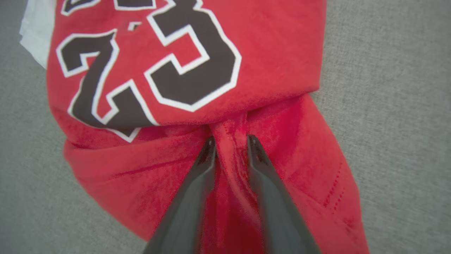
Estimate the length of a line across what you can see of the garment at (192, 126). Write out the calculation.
Real span: about 15.6 cm
Edge pixels: (60, 126), (327, 126)
Span in the image = 327 - 60 = 267 px
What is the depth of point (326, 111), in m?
0.114
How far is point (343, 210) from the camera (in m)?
0.092
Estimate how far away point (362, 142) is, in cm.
10.7
